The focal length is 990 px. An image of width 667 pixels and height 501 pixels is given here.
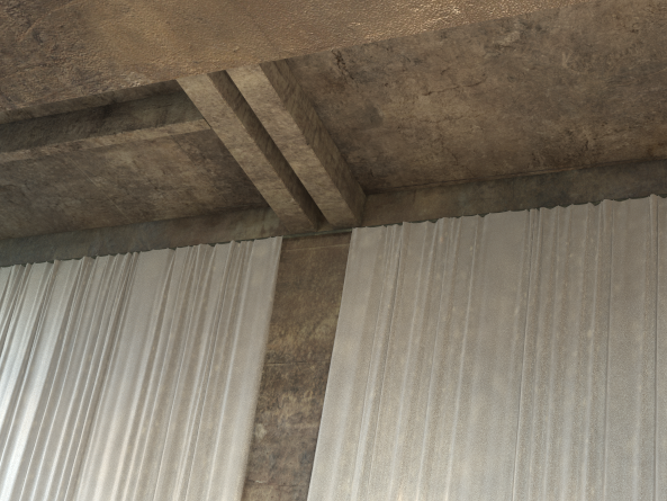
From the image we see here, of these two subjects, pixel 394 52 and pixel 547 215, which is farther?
pixel 547 215

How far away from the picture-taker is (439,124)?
12904 millimetres

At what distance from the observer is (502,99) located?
12.4m

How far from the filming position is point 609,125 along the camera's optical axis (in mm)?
12456

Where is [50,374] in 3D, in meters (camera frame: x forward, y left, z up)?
(14.73, 4.24, -1.85)

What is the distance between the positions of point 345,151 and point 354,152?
4.8 inches

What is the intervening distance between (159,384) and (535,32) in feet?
22.2

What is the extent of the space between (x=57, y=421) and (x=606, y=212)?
26.7 feet

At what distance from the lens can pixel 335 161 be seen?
13.5 m

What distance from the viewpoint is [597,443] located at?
1093cm

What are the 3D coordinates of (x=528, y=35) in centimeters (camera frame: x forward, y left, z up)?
(1143, -217, 237)

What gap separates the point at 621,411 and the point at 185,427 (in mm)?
5767

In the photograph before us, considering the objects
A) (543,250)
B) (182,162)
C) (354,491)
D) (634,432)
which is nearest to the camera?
(634,432)

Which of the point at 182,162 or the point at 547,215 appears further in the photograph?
the point at 182,162

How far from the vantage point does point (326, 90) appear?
1269 cm

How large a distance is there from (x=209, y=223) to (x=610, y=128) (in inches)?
241

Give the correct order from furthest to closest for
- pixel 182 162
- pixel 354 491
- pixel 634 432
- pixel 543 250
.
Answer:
pixel 182 162
pixel 543 250
pixel 354 491
pixel 634 432

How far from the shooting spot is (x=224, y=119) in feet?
41.3

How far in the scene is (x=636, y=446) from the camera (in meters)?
10.7

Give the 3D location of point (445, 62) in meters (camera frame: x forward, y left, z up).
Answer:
(11.97, -1.32, 2.17)

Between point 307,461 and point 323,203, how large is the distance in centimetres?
360

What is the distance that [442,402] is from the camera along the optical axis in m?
11.9
